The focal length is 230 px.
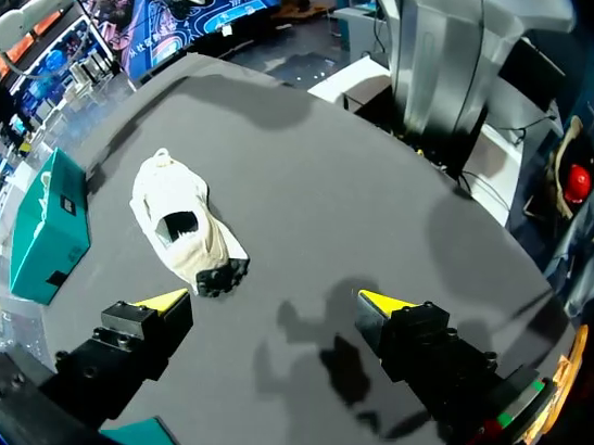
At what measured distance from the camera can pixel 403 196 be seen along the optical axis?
0.314 metres

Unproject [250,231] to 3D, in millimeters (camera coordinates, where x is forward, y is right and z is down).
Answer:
(329, -67, 14)

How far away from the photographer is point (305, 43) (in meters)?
2.061

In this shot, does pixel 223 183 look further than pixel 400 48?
No

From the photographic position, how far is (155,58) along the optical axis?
1474mm

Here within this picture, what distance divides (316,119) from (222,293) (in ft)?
1.117

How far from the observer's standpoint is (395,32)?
1.410 feet

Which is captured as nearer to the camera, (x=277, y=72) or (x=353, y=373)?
(x=353, y=373)

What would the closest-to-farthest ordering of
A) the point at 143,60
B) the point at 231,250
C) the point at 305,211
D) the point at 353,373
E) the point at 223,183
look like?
1. the point at 353,373
2. the point at 231,250
3. the point at 305,211
4. the point at 223,183
5. the point at 143,60

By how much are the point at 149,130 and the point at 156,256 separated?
38.3cm

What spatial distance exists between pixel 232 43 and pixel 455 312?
10.959 ft

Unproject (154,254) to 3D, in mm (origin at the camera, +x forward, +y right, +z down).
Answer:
(336, -241, 58)

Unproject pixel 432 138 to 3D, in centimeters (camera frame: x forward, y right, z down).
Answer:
(60.1, 43.5, -25.8)

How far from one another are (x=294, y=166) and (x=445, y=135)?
1.799 feet

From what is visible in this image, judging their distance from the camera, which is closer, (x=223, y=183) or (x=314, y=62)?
(x=223, y=183)

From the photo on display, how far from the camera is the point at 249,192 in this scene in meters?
0.356

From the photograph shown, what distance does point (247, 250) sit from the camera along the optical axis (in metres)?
0.317

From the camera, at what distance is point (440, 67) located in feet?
1.250

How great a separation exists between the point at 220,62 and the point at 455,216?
0.774m

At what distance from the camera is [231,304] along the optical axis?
0.945ft

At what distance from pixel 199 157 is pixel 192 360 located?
0.361 meters

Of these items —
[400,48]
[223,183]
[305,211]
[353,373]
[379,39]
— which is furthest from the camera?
[379,39]

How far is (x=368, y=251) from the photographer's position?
0.955ft
